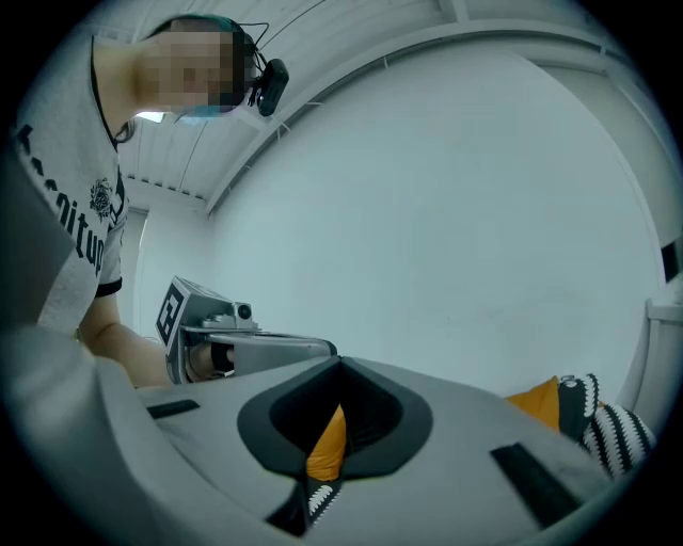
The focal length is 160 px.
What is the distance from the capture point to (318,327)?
0.74m

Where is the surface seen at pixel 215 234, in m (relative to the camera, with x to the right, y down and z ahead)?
(-1.518, -0.457, 1.608)

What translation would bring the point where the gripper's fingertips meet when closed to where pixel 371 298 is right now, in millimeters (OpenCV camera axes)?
(125, 49, 520)

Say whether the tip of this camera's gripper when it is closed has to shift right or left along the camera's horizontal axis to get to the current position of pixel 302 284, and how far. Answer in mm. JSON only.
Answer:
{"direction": "left", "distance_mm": 201}

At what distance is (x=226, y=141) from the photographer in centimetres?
121.9

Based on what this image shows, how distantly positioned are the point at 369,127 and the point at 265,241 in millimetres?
986

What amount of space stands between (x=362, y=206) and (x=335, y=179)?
262 millimetres

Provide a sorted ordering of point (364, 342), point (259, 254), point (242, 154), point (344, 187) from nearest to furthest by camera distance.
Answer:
point (364, 342) → point (344, 187) → point (259, 254) → point (242, 154)

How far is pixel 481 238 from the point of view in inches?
17.78

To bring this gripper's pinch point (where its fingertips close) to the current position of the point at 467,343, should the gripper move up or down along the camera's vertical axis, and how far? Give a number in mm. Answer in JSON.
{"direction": "down", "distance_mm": 182}

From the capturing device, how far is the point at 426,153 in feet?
1.92

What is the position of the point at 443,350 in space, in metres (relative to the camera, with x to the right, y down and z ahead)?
(0.341, 0.264, 0.460)

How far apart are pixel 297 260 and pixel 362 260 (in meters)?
0.39

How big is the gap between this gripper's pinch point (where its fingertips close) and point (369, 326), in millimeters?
545

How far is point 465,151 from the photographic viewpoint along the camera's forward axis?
0.50 meters

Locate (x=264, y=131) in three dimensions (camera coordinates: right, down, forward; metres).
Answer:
(-0.722, -1.304, 1.122)

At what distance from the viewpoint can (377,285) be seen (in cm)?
62.5

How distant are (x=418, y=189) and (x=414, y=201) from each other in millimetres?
64

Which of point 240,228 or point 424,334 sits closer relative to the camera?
point 424,334

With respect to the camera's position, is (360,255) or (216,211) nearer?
(360,255)

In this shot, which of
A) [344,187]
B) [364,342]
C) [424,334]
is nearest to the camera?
[424,334]

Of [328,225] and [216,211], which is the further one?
[216,211]

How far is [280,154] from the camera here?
3.839 feet

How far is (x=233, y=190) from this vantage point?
5.065 ft

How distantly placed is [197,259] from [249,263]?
954 millimetres

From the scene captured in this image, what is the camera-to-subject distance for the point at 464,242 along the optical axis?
0.48 metres

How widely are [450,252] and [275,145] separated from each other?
1.71m
